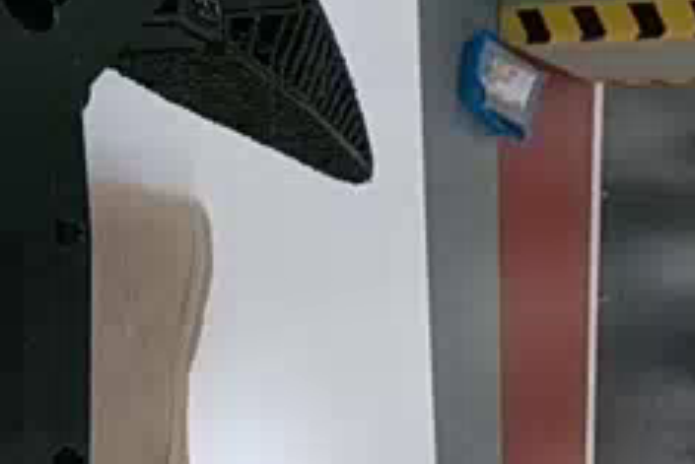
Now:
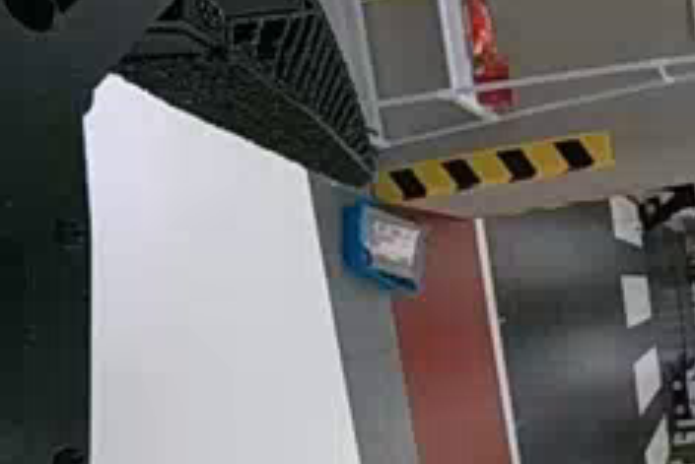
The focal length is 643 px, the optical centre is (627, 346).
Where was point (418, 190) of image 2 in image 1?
[542, 35]
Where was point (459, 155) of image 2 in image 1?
[590, 1]
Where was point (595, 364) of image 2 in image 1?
[688, 265]
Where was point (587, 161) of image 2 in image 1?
out of view
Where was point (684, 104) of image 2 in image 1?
out of view
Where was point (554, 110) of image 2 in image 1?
out of view
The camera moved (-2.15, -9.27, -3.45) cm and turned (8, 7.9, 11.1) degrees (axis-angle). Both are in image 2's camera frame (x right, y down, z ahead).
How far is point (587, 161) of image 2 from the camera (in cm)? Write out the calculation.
Match in image 1: out of view, so can't triangulate
Estimated depth ≈ 200.4 cm
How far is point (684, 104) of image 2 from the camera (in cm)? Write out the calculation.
Match in image 1: out of view, so can't triangulate
Estimated depth ≈ 192.1 cm
